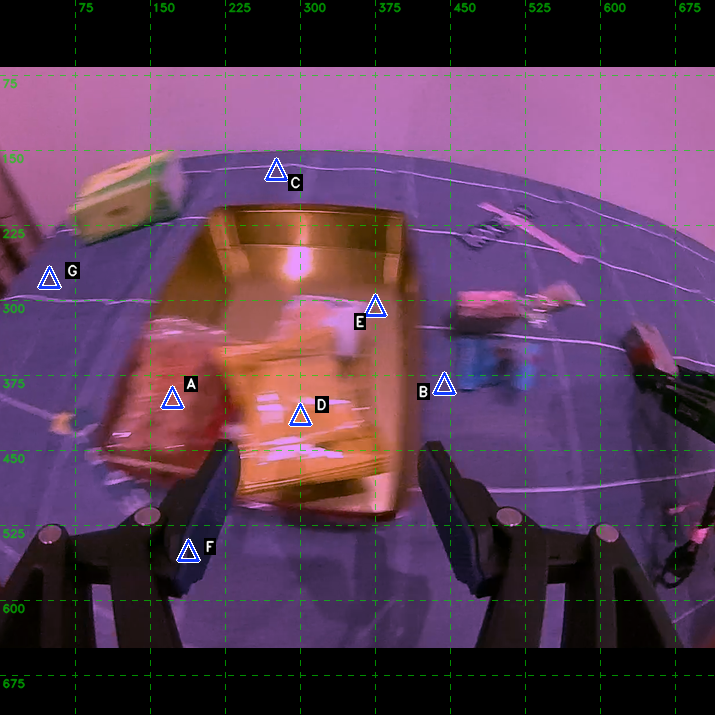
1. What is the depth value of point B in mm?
Estimated at 246 millimeters.
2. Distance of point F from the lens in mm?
It's about 62 millimeters away.
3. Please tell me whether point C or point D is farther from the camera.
My answer is point C.
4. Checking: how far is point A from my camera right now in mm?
Maybe 169 millimeters.
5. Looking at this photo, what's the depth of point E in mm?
That's 283 millimeters.
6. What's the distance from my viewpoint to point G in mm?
Depth: 302 millimeters.
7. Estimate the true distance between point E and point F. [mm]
approx 241 millimeters
